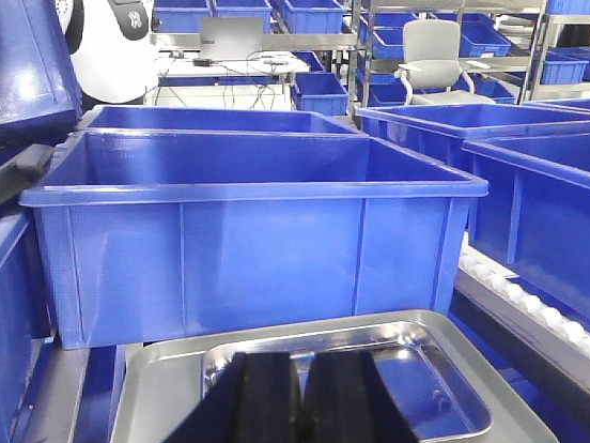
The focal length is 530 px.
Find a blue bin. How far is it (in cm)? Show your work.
Location: (253, 246)
Endpoints: (39, 233), (487, 191)
Span in pixels = sqrt((487 - 39)**2 + (233 - 191)**2) = 450 px
True span ~ 45.9 cm
Depth = focal length * true span / span in pixels = 530 * 45.9 / 450 = 54.1 cm
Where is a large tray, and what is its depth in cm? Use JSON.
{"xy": [519, 439], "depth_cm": 43.3}
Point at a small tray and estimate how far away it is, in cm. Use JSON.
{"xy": [413, 386], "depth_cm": 51.5}
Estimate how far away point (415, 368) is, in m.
0.541
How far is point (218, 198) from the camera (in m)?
0.517
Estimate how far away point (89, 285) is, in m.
0.520
